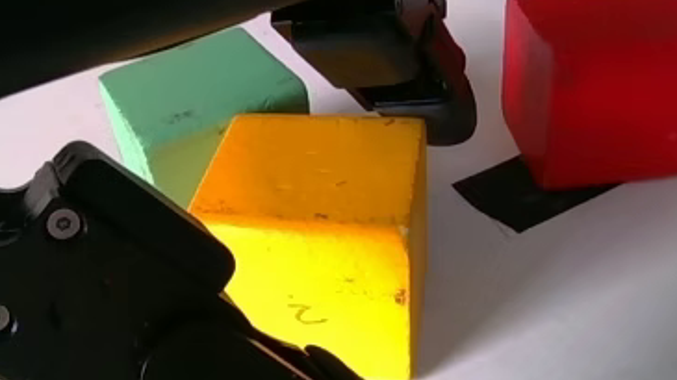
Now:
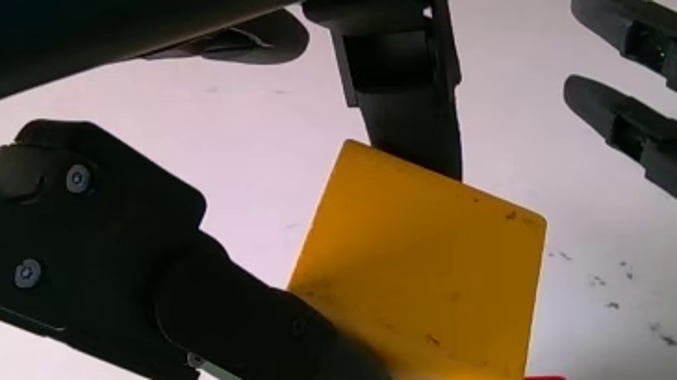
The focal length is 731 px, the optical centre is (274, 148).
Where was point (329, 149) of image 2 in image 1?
out of view
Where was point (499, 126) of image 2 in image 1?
out of view
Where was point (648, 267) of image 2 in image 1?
out of view
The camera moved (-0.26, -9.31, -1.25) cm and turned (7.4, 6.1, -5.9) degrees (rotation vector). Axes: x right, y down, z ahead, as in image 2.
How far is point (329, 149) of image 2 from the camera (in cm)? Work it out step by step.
Same point in image 1: out of view, so can't triangulate
Depth ≈ 48.1 cm
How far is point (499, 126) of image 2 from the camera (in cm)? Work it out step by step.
Same point in image 1: out of view, so can't triangulate
Depth ≈ 51.8 cm
